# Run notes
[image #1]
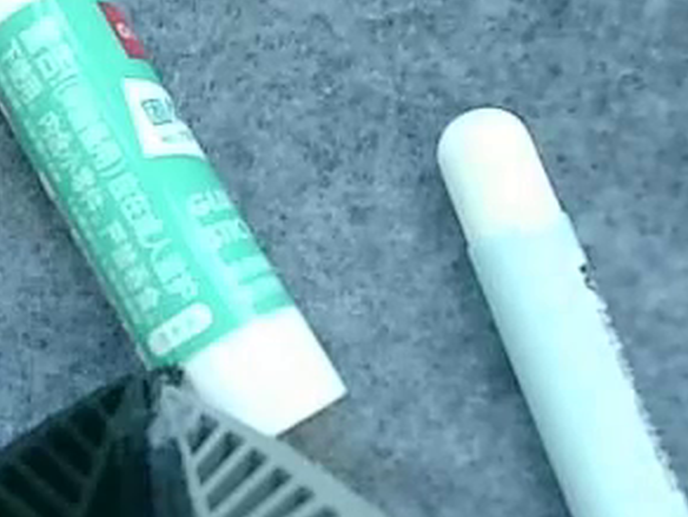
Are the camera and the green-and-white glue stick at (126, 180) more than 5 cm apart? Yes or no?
Yes.
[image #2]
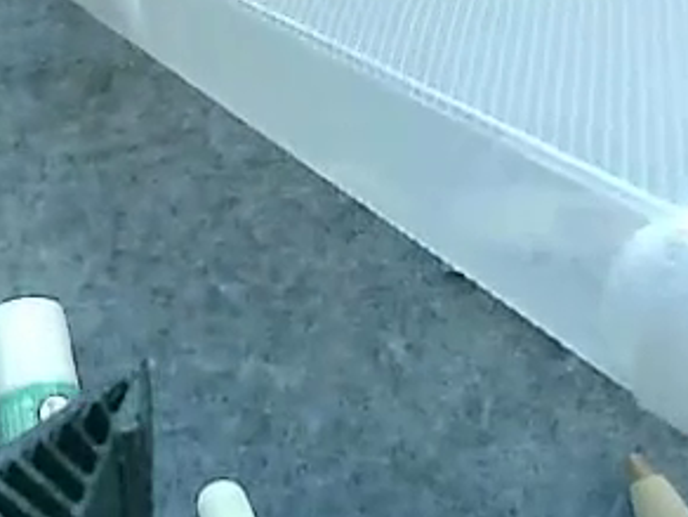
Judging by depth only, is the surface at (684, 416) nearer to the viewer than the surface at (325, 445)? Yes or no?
Yes.
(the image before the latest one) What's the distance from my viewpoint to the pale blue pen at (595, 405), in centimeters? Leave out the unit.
13.2
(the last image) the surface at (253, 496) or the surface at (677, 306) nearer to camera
surface at (677, 306)
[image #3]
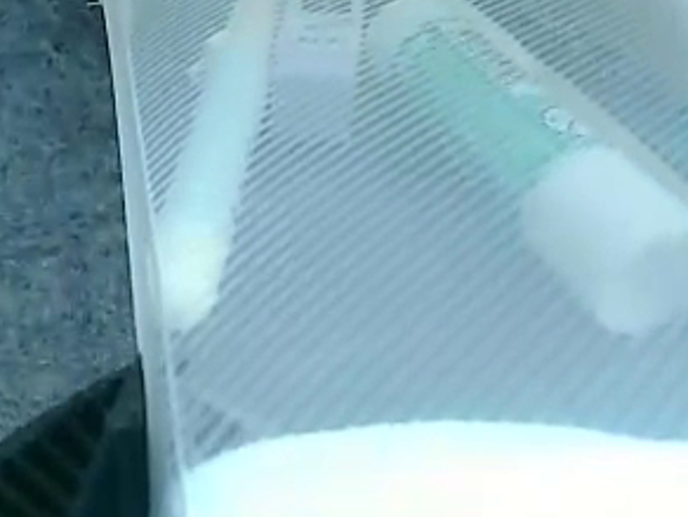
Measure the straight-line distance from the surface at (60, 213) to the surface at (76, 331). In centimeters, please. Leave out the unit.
3.0
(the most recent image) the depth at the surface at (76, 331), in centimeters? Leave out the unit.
26.0
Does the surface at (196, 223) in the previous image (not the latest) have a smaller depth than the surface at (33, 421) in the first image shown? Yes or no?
No.
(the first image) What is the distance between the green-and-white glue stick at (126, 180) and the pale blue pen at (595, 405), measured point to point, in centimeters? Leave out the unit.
6.2
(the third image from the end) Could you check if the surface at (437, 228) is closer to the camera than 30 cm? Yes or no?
Yes.
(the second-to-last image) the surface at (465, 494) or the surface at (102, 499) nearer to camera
surface at (102, 499)
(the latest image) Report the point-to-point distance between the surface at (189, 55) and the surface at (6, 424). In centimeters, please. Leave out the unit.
10.2
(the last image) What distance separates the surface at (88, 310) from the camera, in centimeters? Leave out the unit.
26.1
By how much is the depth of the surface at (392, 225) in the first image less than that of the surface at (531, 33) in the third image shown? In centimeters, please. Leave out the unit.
11.1
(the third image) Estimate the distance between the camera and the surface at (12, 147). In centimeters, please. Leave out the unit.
26.3
